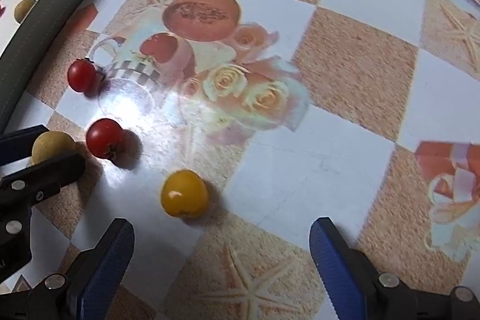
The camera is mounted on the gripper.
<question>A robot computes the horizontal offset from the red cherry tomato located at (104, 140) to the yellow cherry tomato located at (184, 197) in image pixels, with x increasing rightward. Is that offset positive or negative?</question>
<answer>positive</answer>
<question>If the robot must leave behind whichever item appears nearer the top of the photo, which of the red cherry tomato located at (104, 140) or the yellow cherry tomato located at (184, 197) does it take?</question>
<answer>the yellow cherry tomato</answer>
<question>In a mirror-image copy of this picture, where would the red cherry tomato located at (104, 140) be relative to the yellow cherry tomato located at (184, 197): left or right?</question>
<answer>right</answer>
